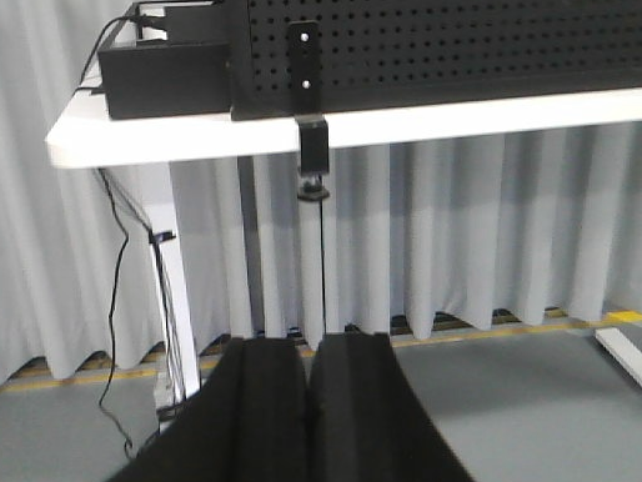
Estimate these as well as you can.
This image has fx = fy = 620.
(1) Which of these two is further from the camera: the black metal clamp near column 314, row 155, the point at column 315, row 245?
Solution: The point at column 315, row 245.
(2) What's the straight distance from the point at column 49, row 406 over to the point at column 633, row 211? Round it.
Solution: 1.6 m.
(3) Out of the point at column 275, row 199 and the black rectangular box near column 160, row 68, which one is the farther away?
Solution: The point at column 275, row 199.
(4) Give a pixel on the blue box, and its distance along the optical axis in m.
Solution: The camera can't see the blue box from here.
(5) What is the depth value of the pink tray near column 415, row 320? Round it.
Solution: I don't see any pink tray in this image.
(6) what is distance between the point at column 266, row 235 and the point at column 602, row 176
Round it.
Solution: 0.8 m.
